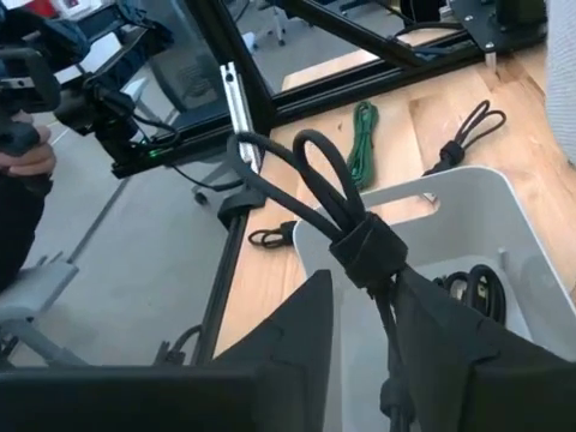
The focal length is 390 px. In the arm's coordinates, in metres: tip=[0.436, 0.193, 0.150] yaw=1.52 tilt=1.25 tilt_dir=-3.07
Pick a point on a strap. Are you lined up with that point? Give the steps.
Strap: pixel (369, 255)
Spot straight below the gripper: (366, 284)
Offset right in the image ≈ 0.004 m
Offset up in the image ≈ 0.004 m
Image right, in the arm's axes = (cos(yaw), sin(yaw)) = (cos(1.52), sin(1.52)) = (0.051, 0.999)
Image up, in the arm's axes = (-sin(yaw), cos(yaw)) = (-0.999, 0.051)
Move = offset right · image right + offset up · image up = 0.004 · (0.051, 0.999) + 0.004 · (-0.999, 0.051) = (-0.004, 0.004) m
New position = tip + move = (0.436, 0.193) + (-0.004, 0.004) = (0.432, 0.197) m
Length of the move = √((-0.004)² + 0.004²) = 0.006 m
Lined up (within 0.02 m)? 0.006 < 0.02, so yes
